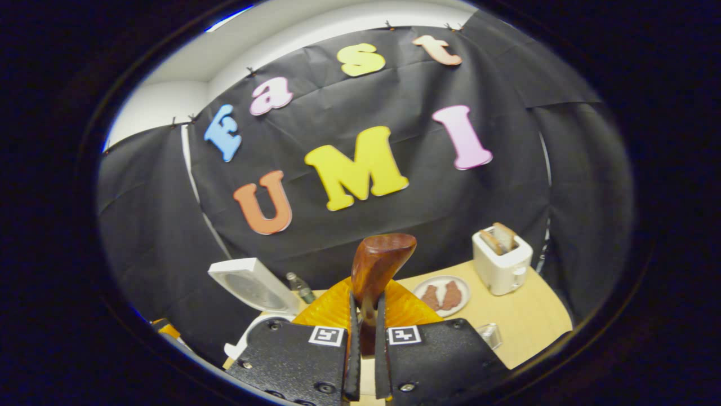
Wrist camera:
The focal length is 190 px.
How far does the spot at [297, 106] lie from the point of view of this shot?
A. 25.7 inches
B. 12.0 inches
A. 25.7 inches
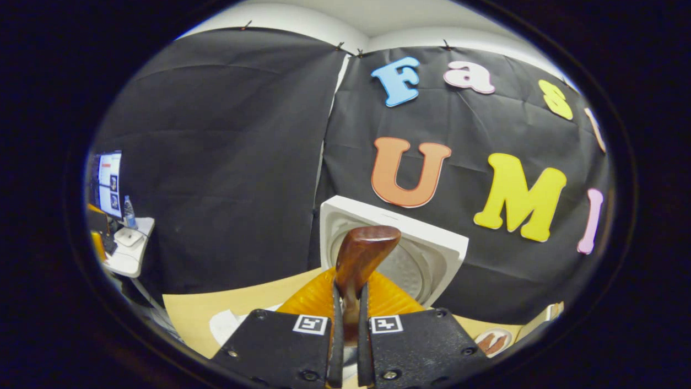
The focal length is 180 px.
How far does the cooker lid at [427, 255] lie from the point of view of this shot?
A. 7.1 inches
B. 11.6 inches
A. 7.1 inches
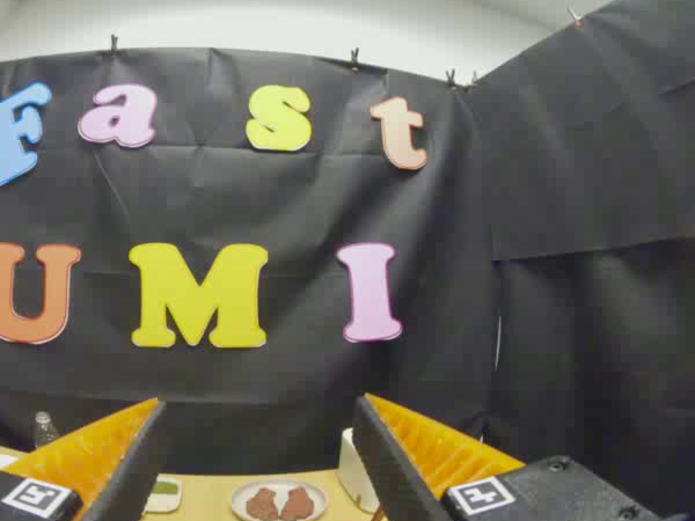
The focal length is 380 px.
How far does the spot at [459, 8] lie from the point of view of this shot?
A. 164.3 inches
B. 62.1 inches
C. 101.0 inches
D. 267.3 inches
B. 62.1 inches
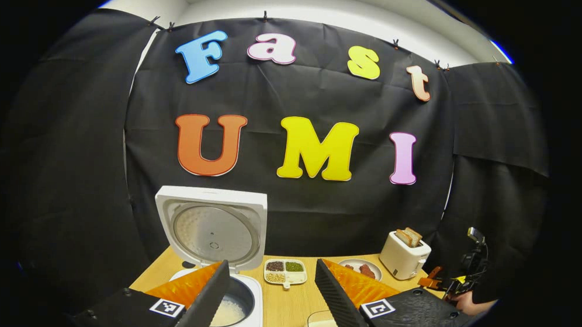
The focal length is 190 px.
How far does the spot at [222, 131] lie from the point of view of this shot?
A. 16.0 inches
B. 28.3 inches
B. 28.3 inches
